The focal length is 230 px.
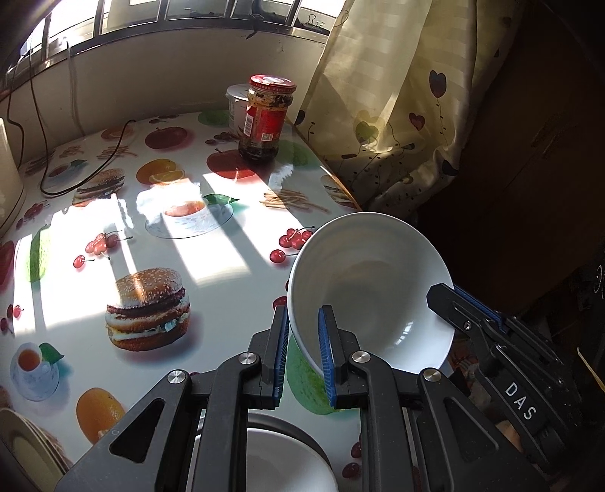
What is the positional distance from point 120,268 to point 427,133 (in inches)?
26.22

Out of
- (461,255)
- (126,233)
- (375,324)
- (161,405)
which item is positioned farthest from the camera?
(461,255)

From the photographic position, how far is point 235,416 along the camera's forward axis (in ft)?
0.17

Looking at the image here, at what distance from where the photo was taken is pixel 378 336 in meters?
0.15

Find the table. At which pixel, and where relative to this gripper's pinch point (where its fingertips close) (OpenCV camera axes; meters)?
[227, 242], offset (-0.082, -0.047, 0.120)

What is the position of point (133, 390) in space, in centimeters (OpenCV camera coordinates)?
(-14.7, 12.0, 13.7)

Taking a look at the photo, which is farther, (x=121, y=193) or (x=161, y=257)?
(x=121, y=193)

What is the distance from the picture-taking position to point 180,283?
8.21 inches

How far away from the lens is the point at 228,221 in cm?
26.8

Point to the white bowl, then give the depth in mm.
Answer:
(373, 291), 158 mm

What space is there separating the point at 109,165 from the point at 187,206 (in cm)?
19.1

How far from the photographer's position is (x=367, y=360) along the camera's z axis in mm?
76

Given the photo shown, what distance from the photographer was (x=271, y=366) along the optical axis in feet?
0.24

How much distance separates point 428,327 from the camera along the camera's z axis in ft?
0.44

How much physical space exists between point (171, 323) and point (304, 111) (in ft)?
1.58

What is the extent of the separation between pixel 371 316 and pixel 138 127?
517mm

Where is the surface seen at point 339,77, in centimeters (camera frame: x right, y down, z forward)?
(8.0, -36.4, 37.5)

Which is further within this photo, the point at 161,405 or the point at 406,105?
the point at 406,105

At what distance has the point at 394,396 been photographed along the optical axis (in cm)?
5.7
